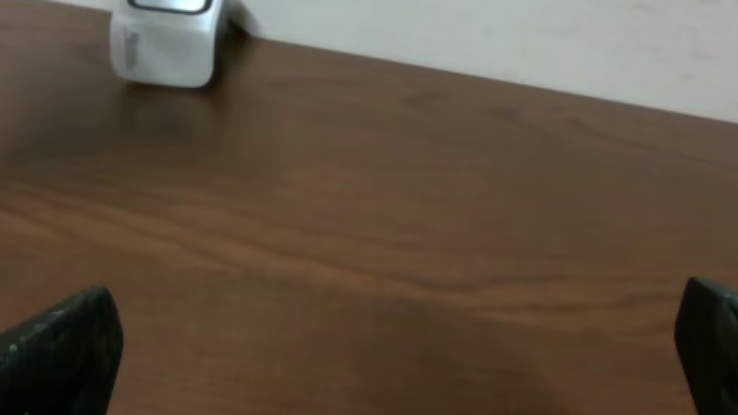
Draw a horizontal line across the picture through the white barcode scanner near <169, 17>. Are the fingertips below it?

yes

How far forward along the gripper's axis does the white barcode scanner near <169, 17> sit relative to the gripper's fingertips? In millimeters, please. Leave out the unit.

384

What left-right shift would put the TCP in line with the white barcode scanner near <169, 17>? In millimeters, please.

left by 189

